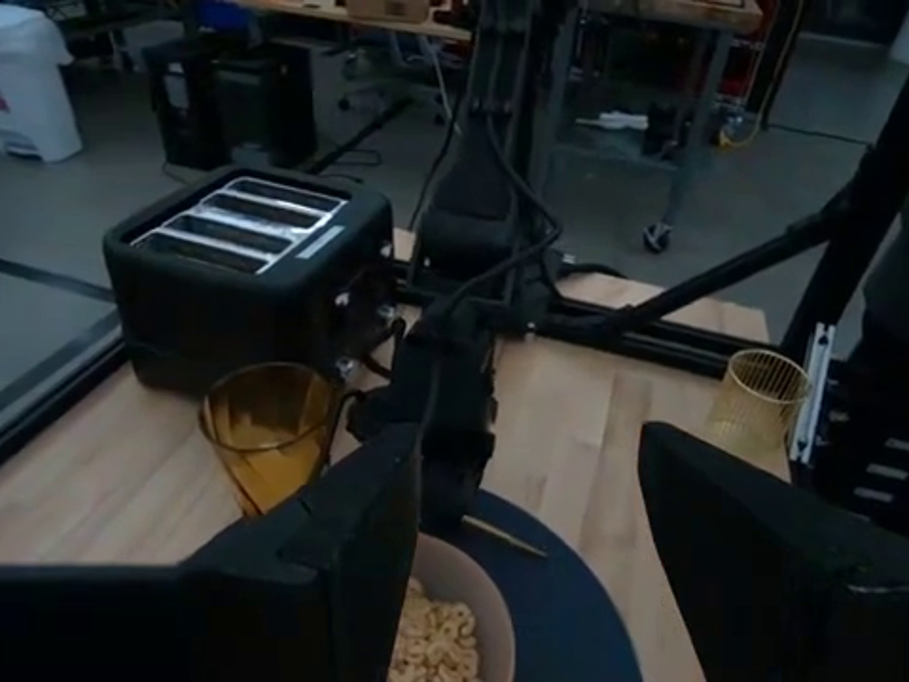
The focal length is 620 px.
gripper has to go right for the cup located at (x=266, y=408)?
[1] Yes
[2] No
[2]
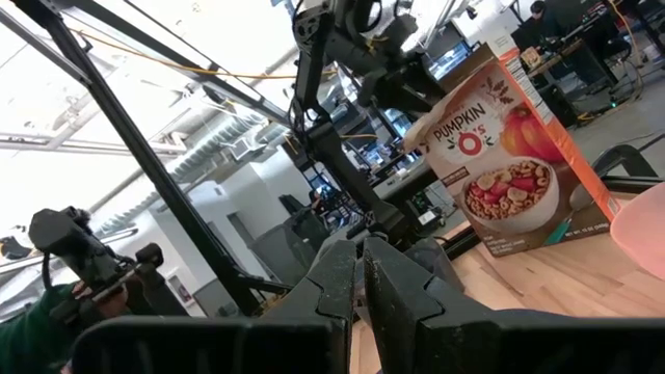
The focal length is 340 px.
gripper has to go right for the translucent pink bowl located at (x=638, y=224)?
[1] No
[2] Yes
[2]
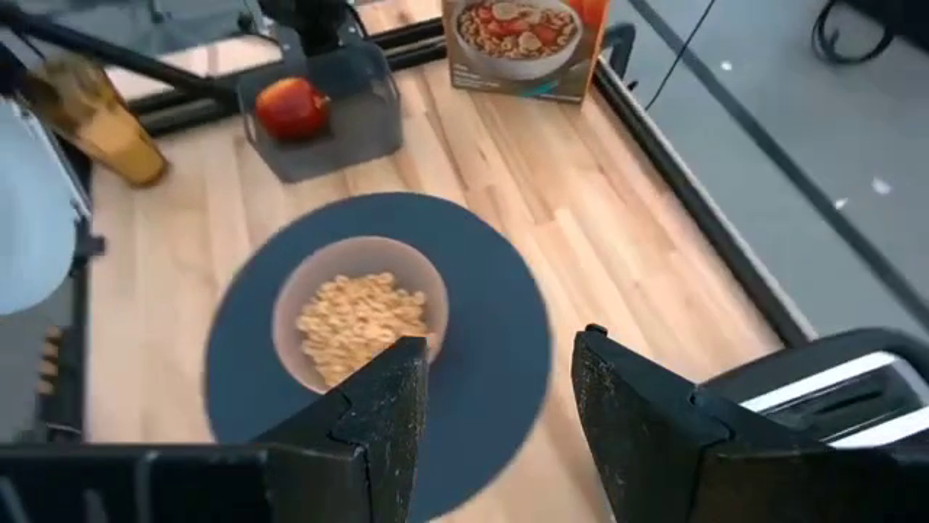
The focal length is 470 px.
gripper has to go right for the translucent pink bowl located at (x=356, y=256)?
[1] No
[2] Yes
[1]
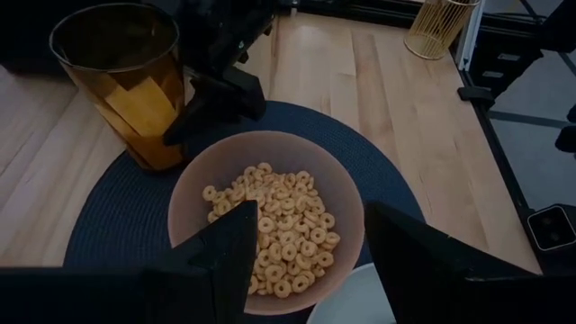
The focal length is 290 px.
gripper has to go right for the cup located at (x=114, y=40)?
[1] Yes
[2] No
[2]
